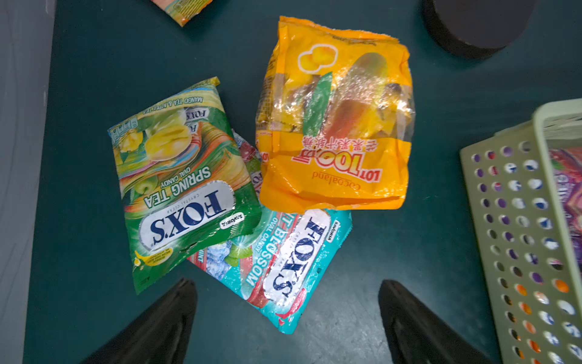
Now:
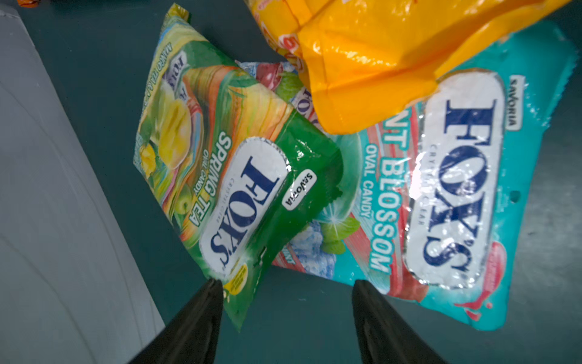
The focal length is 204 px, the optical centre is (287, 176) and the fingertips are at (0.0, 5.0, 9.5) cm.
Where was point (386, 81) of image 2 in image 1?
[292, 196]
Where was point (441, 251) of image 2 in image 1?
[281, 283]
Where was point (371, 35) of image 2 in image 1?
[294, 177]
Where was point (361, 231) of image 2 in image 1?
[251, 258]
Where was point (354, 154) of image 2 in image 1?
[266, 218]
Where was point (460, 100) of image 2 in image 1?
[315, 219]
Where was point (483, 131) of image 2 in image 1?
[317, 236]
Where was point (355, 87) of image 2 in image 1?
[280, 191]
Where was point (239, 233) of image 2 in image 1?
[182, 227]
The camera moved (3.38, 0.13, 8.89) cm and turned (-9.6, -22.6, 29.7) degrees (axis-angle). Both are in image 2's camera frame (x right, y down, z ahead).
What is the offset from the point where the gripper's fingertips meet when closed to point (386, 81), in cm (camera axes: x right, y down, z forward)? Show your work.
Same point in image 1: (292, 196)
Lens distortion: small, but non-square pixels can throw off triangulation
Depth ~ 7.8 cm
Right of the camera ~ 3.8 cm
Down from the camera ~ -3.4 cm
Offset = (right, down, depth) - fingertips = (3.8, -3.4, 7.8) - (0.0, 5.0, 9.5) = (3.8, -8.4, -1.7) cm
Is that point where the fingertips would close? no
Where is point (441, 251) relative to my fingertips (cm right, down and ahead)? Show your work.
Same point in image 1: (281, 283)
Lens distortion: small, but non-square pixels can throw off triangulation
Depth ~ 9.9 cm
Right of the camera ~ 7.5 cm
Down from the camera ~ 3.4 cm
Offset = (right, down, depth) - fingertips = (7.5, 3.4, 9.9) - (0.0, 5.0, 9.5) = (7.5, -1.6, 0.4) cm
Is that point where the fingertips would close? no
